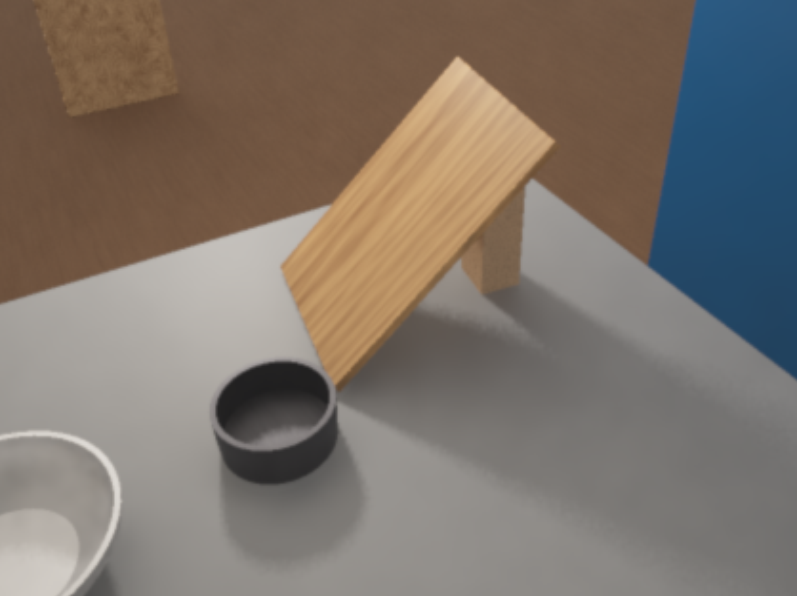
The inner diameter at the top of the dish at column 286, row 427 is 8.1 cm.
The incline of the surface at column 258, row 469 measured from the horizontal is 87 degrees.
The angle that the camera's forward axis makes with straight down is 50 degrees.
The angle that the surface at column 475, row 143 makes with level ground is 44 degrees.
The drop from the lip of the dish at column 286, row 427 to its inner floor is 2.9 cm.
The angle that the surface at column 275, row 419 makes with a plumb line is 90 degrees.
